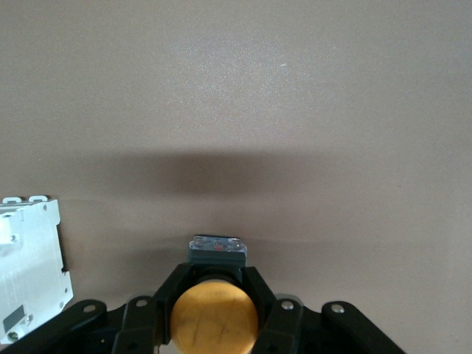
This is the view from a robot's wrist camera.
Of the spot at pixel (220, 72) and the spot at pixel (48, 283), the spot at pixel (48, 283) is higher.
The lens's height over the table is 190 mm.
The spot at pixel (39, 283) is 36 mm above the table.
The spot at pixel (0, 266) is 60 mm above the table.
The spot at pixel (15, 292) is 54 mm above the table.
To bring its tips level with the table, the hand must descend 38 mm.
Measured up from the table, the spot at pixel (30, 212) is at 33 mm.
